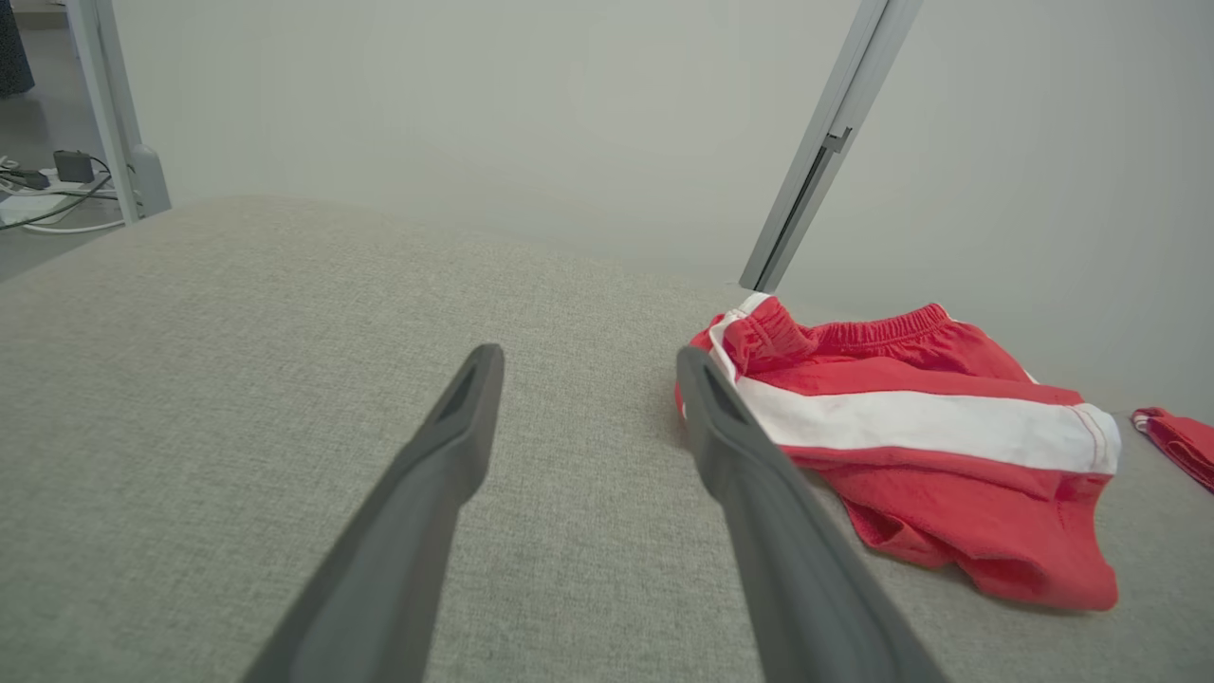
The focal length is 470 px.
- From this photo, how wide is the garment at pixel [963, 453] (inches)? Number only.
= 8.0
